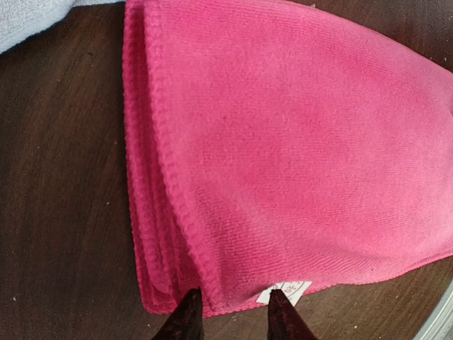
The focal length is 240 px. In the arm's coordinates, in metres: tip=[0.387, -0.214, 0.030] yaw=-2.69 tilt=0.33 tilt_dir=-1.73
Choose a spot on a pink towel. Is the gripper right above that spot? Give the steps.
Pink towel: at (290, 132)
Going straight down, the gripper lands at: (235, 300)
Gap right in the picture ~ 0.026 m
Gap up in the picture ~ 0.071 m
Picture right, in the arm's axes = (cos(yaw), sin(yaw)) = (cos(-2.69), sin(-2.69)) = (-0.900, -0.436)
Picture up, in the arm's axes = (-sin(yaw), cos(yaw)) = (0.436, -0.900)
Move = gap right * picture right + gap up * picture up = 0.026 * (-0.900, -0.436) + 0.071 * (0.436, -0.900) = (0.008, -0.075) m
New position = tip + move = (0.387, -0.214) + (0.008, -0.075) = (0.395, -0.289) m
Distance to move = sqrt(0.008**2 + (-0.075)**2) = 0.075 m
Lined up (within 0.02 m)? 0.075 >= 0.02, so no
